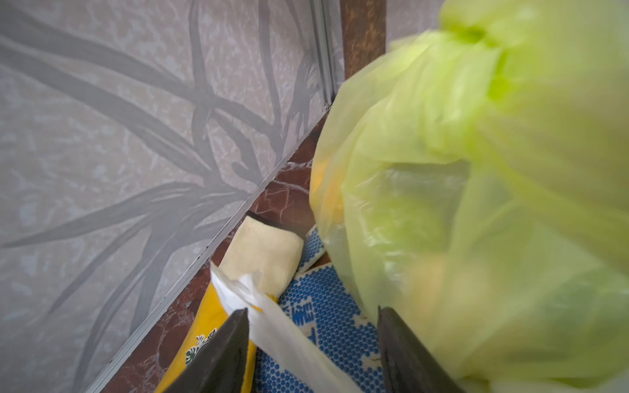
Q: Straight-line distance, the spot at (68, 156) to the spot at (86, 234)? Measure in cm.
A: 7.4 cm
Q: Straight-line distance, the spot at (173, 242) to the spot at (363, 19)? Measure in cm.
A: 34.7 cm
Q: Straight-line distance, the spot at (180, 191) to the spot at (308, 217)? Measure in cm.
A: 17.5 cm
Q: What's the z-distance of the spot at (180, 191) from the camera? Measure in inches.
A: 11.6 in
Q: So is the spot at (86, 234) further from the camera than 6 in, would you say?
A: yes
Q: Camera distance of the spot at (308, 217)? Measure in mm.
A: 275 mm
